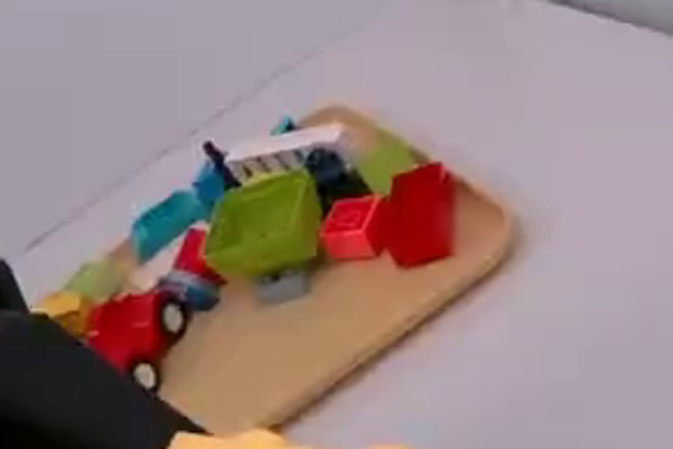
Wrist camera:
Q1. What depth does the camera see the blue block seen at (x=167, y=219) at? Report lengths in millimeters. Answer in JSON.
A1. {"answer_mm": 652}

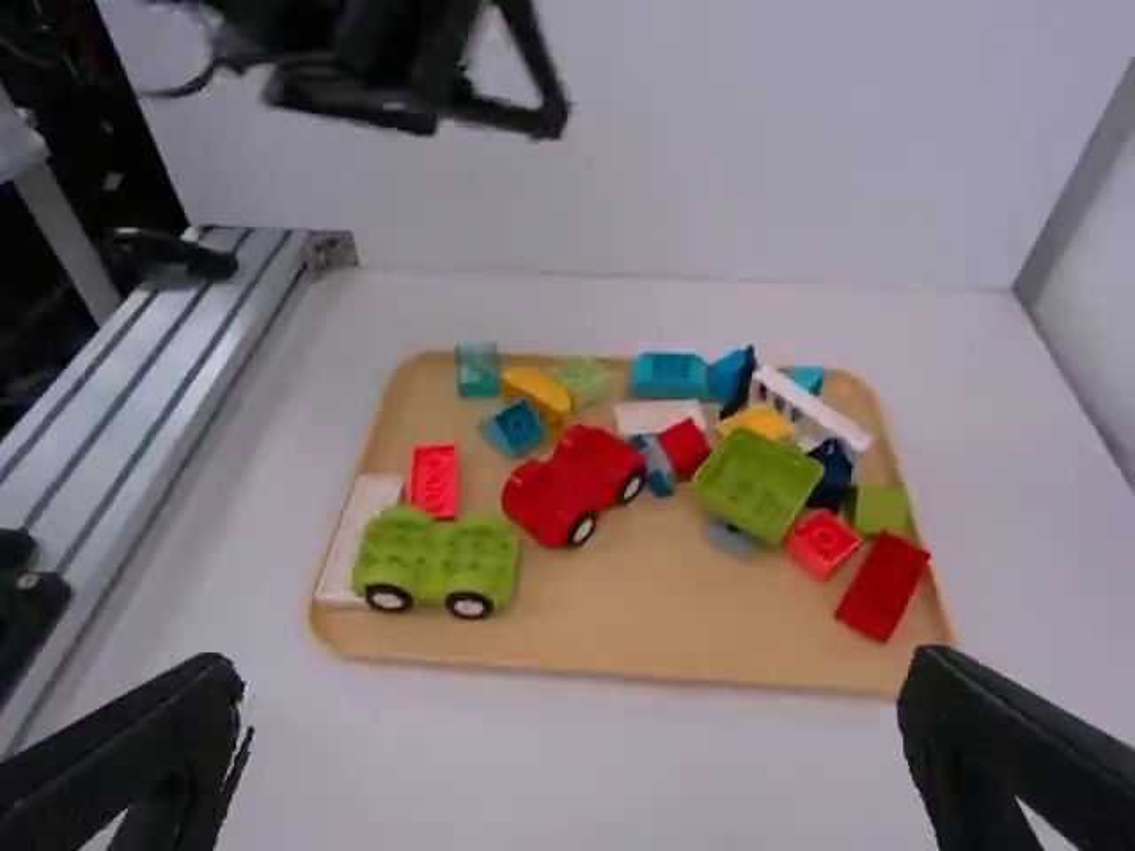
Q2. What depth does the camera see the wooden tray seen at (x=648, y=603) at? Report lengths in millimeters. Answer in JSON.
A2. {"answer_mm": 426}

